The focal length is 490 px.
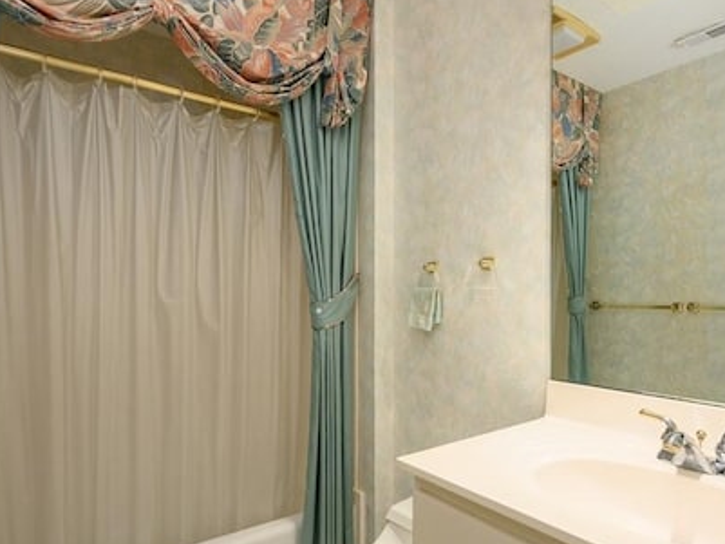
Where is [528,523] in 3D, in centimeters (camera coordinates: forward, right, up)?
(68, 25, -38)

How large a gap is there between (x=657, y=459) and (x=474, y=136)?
1.06 m

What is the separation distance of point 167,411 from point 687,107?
1.73 meters

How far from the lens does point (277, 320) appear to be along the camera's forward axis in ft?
6.16

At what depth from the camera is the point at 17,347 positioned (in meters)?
1.46

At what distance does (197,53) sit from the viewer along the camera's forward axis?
1538mm

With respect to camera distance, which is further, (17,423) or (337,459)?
(337,459)

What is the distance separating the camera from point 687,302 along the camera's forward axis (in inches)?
41.9

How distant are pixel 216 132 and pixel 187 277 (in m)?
0.52

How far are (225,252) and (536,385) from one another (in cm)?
115

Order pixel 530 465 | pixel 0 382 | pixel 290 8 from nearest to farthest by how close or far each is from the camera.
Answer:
pixel 530 465
pixel 0 382
pixel 290 8

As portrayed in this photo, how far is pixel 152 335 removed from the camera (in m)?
1.65

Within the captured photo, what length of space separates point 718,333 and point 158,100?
69.8 inches

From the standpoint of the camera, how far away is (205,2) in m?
1.54

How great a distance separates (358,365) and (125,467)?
0.86 meters

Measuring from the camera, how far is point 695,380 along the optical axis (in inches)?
40.1

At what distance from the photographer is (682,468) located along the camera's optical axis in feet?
2.87

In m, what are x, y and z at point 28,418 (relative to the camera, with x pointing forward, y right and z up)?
(1.46, -0.97, -0.43)

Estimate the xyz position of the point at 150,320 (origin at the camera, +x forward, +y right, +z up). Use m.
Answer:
(1.65, -0.69, -0.17)

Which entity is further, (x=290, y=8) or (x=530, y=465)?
(x=290, y=8)

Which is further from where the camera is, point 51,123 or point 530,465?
point 51,123

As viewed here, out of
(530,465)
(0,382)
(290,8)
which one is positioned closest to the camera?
(530,465)

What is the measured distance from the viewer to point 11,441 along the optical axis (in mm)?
1429
